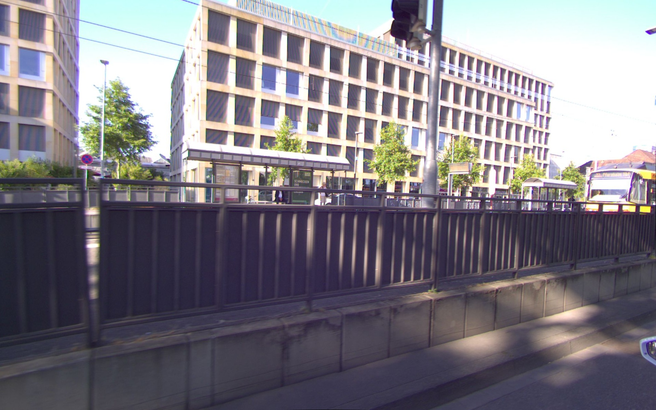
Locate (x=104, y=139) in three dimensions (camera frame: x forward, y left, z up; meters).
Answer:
(22.39, 15.04, 4.34)

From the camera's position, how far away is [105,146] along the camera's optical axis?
24.9 m

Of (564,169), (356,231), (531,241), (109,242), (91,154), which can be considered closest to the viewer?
(109,242)

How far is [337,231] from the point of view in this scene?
279 cm

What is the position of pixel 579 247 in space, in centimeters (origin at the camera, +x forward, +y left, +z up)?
(504, -373, -57)

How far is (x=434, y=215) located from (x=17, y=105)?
46307mm

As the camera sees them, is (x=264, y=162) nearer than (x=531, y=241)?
No

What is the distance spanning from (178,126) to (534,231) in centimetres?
5007

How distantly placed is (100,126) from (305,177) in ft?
43.3

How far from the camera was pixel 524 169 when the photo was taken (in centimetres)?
4932

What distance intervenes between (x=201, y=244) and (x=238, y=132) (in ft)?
115

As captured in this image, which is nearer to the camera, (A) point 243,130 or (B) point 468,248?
(B) point 468,248

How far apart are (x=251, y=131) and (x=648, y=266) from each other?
33.9 metres

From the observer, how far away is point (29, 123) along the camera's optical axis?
114 feet

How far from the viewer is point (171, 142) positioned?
186ft

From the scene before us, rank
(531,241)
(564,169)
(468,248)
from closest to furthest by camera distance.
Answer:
(468,248)
(531,241)
(564,169)

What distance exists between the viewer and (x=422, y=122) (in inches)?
141

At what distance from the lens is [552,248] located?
465 cm

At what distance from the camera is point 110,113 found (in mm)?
22721

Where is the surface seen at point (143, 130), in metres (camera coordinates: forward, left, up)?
(25.93, 14.41, 5.69)

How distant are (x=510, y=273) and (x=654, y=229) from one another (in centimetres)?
464

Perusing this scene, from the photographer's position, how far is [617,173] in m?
17.9

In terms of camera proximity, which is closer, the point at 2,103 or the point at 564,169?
the point at 2,103
